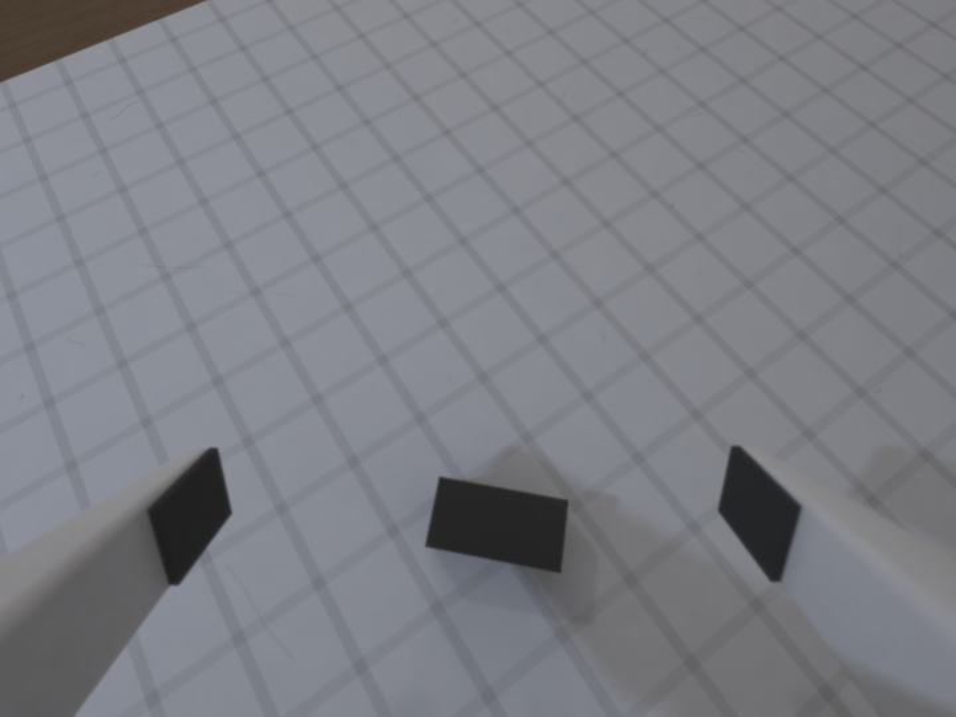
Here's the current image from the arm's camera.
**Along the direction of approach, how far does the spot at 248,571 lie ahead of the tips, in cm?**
3.3 centimetres

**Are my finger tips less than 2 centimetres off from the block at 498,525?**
No

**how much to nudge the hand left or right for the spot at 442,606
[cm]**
1.0 centimetres left

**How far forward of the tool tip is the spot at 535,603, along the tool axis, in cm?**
2.5 centimetres

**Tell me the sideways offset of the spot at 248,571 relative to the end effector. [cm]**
7.4 centimetres left

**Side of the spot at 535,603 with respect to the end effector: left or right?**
Right

